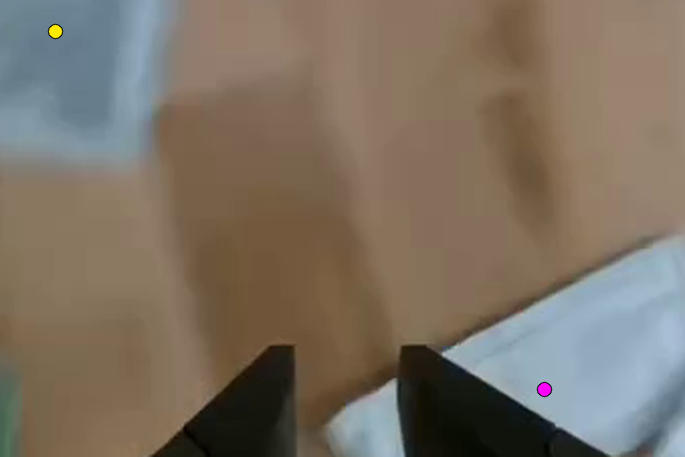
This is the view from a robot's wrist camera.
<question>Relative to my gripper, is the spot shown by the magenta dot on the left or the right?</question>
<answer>I'm going with right.</answer>
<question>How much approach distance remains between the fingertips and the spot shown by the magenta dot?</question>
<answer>About 2.9 centimeters.</answer>
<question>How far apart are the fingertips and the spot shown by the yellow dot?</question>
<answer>Looks like 10.0 centimeters.</answer>
